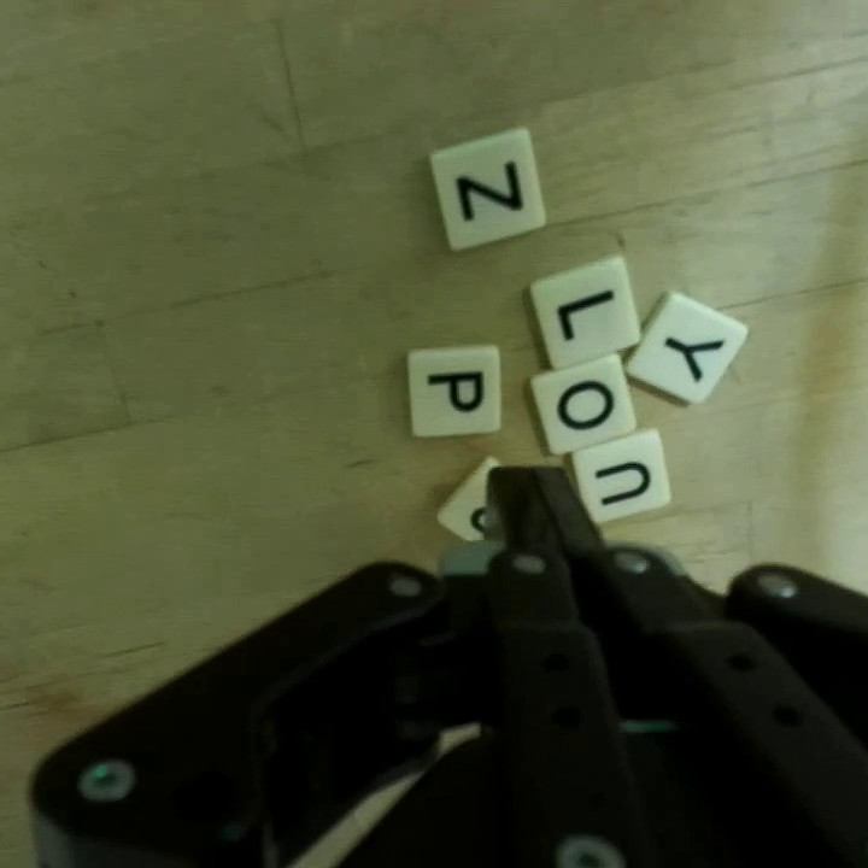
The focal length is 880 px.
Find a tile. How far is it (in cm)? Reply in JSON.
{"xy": [482, 170], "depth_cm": 16.5}
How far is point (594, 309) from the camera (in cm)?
17.6
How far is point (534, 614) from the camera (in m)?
0.111
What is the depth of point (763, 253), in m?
0.176
